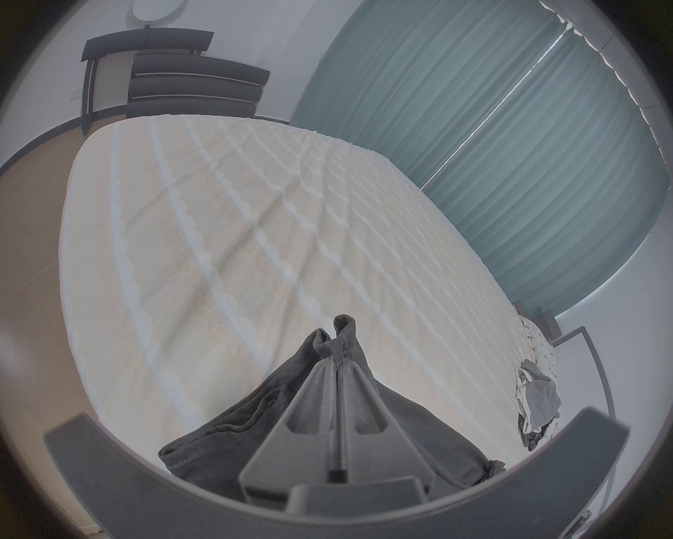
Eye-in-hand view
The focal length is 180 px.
Find the depth of the spot at pixel [424, 174].
1299 millimeters.
How far off is the spot at pixel [258, 366] from whoever took this picture?
136 millimeters.
The spot at pixel [258, 319] or the spot at pixel [190, 377]: which one is nearer the camera?
The spot at pixel [190, 377].
So how far away from us is the spot at pixel [453, 251] in this picture?
664 millimeters.
The spot at pixel [190, 377] and the spot at pixel [424, 174]: distance?
1698 millimeters.
Is the distance from the camera to the spot at pixel [495, 350] smaller than the distance from the camera to the spot at pixel [216, 284]? (yes/no)
No.
